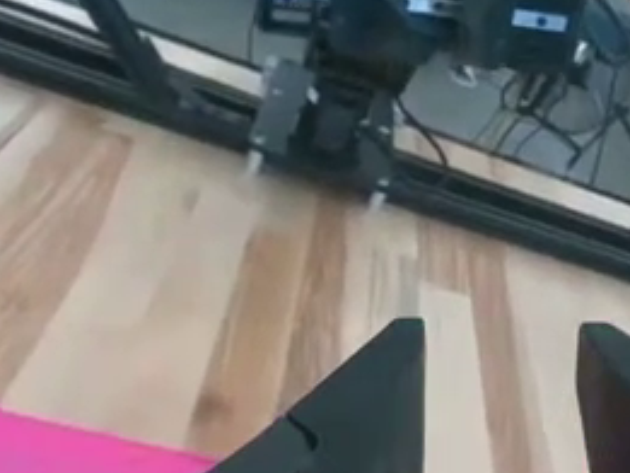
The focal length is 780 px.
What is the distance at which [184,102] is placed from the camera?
26.51 inches

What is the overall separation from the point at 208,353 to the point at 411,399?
396 mm

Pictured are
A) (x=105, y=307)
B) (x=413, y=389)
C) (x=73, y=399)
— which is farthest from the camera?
(x=105, y=307)

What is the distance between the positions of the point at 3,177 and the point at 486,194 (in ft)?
1.324

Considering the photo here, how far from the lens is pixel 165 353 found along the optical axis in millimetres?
460

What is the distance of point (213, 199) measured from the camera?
605 millimetres

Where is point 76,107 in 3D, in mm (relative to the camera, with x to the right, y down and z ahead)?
(-186, -103, 653)

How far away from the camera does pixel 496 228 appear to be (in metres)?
0.693

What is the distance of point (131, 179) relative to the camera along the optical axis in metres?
0.593

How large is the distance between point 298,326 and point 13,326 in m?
0.164

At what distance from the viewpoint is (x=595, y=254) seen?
0.703 meters

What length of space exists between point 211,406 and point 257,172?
10.31 inches

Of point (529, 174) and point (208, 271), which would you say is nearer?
point (208, 271)

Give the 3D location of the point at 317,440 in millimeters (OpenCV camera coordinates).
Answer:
(0, 18, 71)

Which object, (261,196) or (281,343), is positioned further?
(261,196)

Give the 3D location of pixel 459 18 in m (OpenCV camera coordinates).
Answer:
(0.082, -0.123, 0.434)

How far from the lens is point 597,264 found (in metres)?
0.705

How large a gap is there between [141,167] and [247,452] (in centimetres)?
55.6

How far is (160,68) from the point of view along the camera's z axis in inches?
25.80

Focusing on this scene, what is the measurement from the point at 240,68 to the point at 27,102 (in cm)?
20.9

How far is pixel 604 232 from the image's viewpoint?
742mm

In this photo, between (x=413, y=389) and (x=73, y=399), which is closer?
(x=413, y=389)

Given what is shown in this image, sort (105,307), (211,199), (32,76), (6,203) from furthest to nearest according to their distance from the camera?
(32,76)
(211,199)
(6,203)
(105,307)
